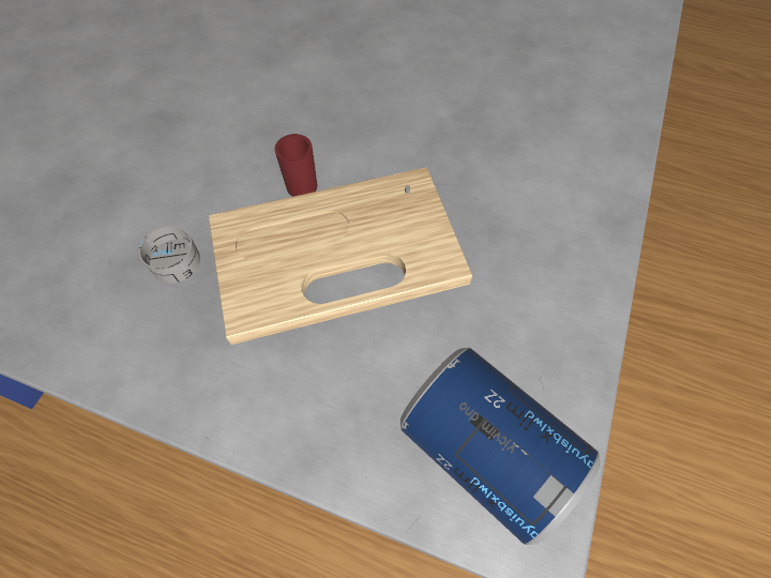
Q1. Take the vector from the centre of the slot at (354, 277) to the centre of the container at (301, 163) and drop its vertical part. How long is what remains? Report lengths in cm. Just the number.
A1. 12

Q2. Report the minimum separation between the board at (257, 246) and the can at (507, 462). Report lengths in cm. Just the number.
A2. 7

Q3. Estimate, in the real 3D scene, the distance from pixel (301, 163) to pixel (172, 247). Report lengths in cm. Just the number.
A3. 13

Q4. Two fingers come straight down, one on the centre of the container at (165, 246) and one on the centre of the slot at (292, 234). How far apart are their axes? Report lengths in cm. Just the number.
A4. 10

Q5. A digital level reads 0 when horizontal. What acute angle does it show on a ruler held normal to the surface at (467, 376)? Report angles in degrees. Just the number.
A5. 76

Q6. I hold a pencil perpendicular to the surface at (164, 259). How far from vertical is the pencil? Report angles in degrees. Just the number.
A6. 0

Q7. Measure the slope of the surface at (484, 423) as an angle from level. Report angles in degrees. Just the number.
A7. 11

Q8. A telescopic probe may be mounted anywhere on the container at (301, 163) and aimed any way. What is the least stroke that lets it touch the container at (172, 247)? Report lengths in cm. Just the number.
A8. 10

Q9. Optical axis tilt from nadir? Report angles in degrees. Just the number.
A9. 29

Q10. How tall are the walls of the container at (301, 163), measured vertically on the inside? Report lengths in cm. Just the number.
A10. 5

